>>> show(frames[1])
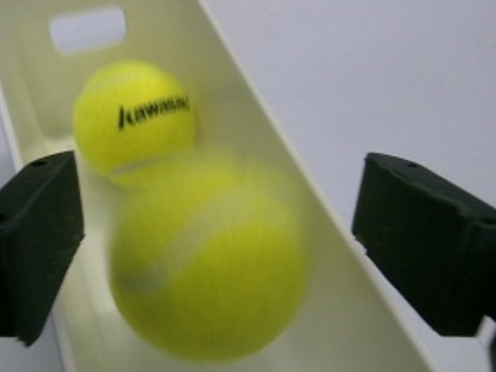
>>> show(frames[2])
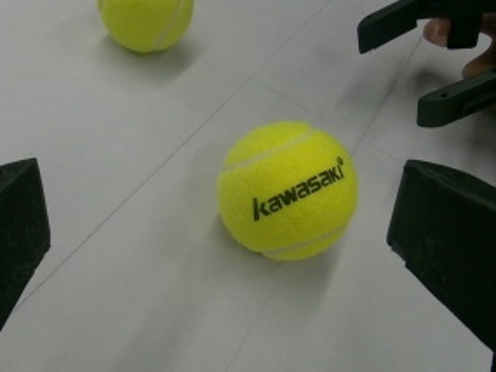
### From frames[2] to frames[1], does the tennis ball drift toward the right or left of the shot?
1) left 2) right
1

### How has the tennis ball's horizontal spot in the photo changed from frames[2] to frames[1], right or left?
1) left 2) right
1

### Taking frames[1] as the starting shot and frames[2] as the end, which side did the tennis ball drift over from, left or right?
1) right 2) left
2

